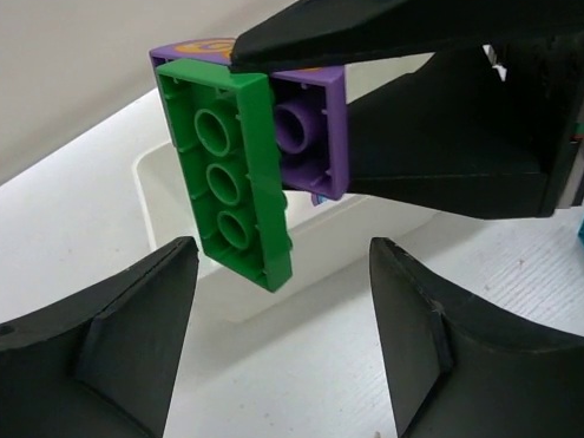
Q1. If you rotated the image a half turn, which side of the purple lego at pixel x=310, y=96 would the green brick at pixel x=218, y=110 be on, left or right?
A1. Right

Q2. To place a cup beside the green brick at pixel x=218, y=110 on the side away from the purple lego at pixel x=310, y=96, should it go left or right of the green brick at pixel x=218, y=110 in the image?
A2. Left

